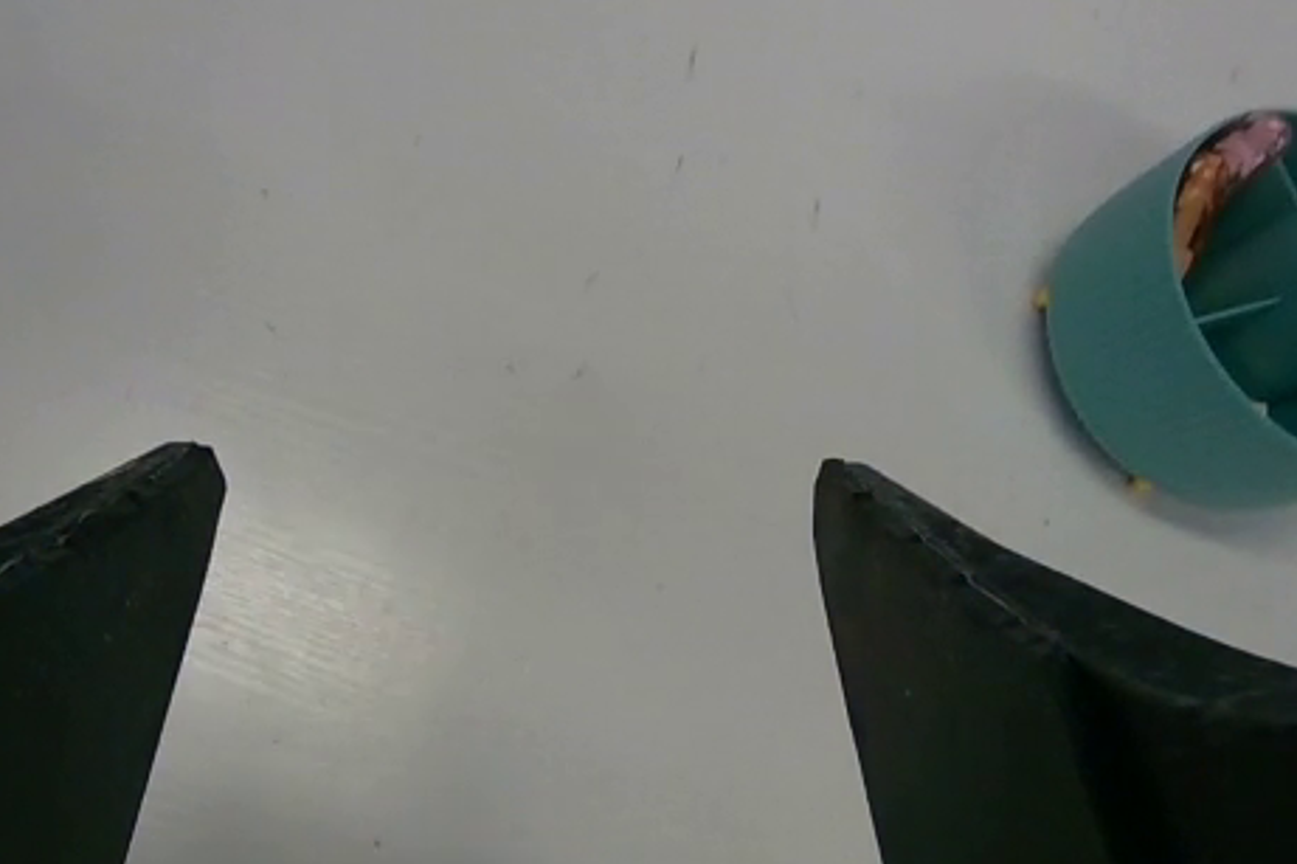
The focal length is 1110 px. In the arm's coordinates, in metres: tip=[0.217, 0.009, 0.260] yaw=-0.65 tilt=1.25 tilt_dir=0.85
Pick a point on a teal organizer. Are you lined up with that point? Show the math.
Teal organizer: pixel (1194, 389)
Going straight down, the gripper lands at: (374, 653)
Gap right in the picture: about 0.280 m
Gap up in the picture: about 0.092 m
Picture right, in the arm's axes = (cos(yaw), sin(yaw)) = (cos(-0.65), sin(-0.65)) = (0.796, -0.605)
Picture up, in the arm's axes = (-sin(yaw), cos(yaw)) = (0.605, 0.796)
Move = gap right * picture right + gap up * picture up = 0.280 * (0.796, -0.605) + 0.092 * (0.605, 0.796) = (0.279, -0.096) m
Goal = tip + move = (0.217, 0.009) + (0.279, -0.096) = (0.496, -0.087) m
Length of the move = sqrt(0.279^2 + (-0.096)^2) = 0.295 m
Lined up (within 0.02 m)? 0.295 >= 0.02, so no
